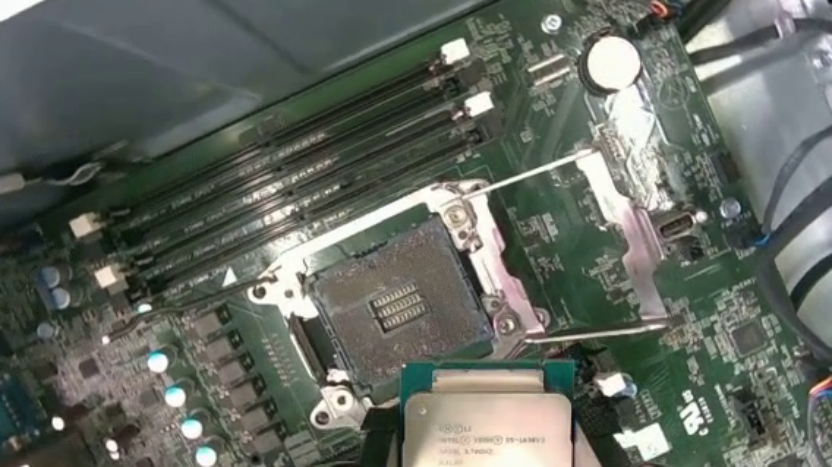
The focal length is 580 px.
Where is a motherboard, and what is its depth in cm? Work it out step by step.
Location: (514, 186)
Endpoints: (88, 455), (756, 221)
Apparent span = √((756 - 88)² + (455 - 221)²) = 708 px
Real span ≈ 28.4 cm
Depth = focal length × real span / apparent span = 580 × 28.4 / 708 = 23.3 cm
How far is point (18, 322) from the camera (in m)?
0.227
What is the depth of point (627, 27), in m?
0.226
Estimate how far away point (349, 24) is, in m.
0.180
